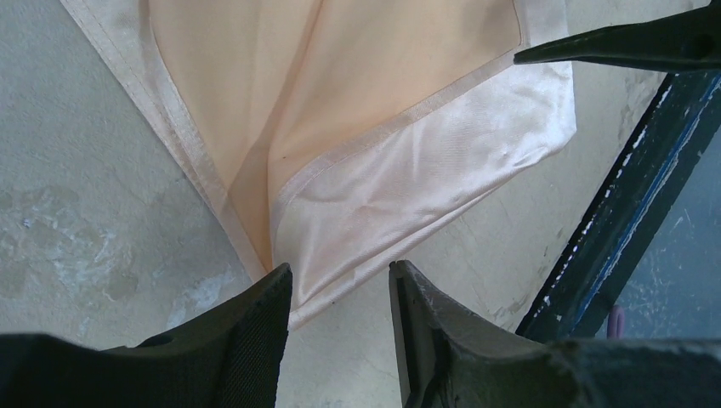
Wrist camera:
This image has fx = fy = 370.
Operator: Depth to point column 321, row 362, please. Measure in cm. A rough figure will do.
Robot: The camera is 23 centimetres from point column 321, row 362.
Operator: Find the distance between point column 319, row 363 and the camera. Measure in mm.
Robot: Approximately 227 millimetres.
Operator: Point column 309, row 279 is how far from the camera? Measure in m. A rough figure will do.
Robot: Close to 0.20 metres.
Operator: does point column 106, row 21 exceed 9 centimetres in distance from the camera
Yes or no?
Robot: Yes
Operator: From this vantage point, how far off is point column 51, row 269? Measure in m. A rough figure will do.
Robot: Maybe 0.15 metres.
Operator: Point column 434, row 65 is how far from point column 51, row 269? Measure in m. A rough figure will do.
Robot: Roughly 0.21 metres in a straight line.
